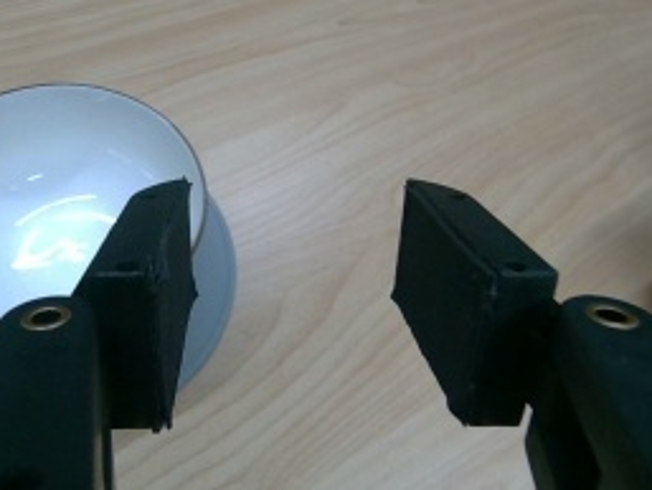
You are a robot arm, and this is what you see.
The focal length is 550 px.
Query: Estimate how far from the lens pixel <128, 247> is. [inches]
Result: 3.3 inches
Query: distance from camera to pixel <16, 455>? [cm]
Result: 5.1 centimeters
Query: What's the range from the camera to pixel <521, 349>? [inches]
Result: 3.4 inches
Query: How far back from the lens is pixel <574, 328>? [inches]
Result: 3.0 inches
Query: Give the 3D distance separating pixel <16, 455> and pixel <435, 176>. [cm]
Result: 32.5 centimeters
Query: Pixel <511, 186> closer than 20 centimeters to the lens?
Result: No
